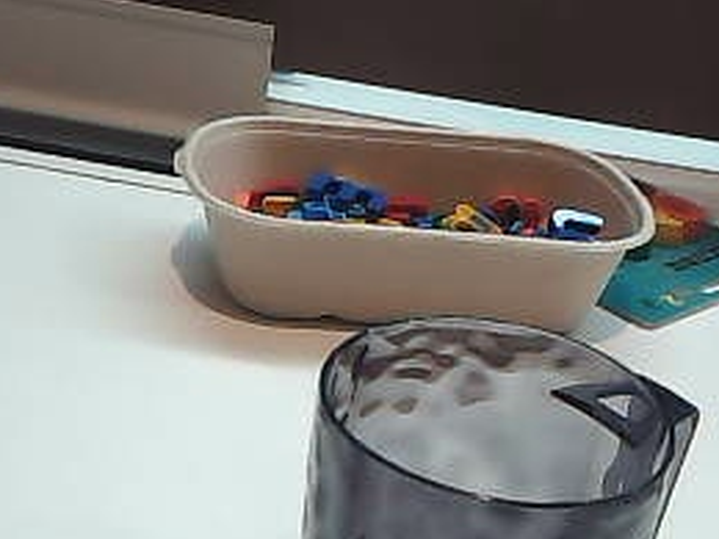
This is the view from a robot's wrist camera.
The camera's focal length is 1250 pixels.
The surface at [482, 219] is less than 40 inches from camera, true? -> yes
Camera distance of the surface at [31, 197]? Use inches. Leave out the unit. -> 22.2
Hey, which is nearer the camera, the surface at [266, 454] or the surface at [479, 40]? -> surface at [266, 454]
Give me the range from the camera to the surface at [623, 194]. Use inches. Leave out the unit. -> 20.8
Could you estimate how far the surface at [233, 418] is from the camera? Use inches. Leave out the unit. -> 16.5
